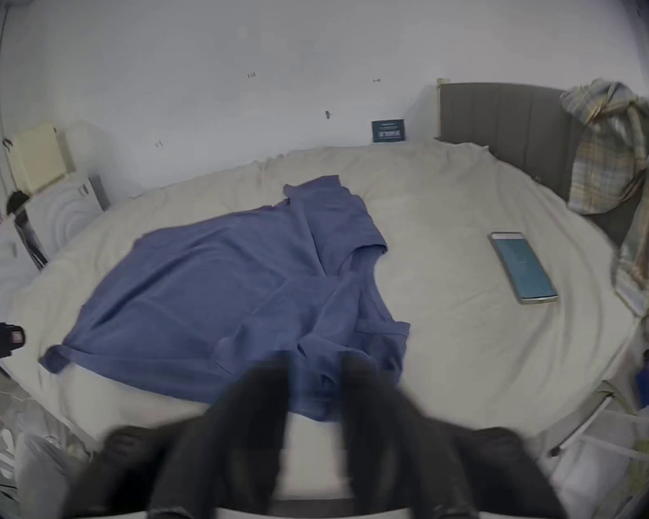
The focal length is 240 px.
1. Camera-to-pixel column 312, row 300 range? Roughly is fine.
293 mm
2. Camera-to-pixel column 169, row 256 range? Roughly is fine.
443 mm
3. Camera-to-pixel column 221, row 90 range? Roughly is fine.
916 mm
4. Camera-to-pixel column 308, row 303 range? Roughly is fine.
289 mm
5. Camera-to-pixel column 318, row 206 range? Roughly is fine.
493 mm
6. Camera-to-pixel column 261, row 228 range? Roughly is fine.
466 mm
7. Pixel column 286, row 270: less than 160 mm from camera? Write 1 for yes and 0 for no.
0
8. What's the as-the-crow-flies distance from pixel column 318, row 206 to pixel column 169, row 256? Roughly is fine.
349 mm
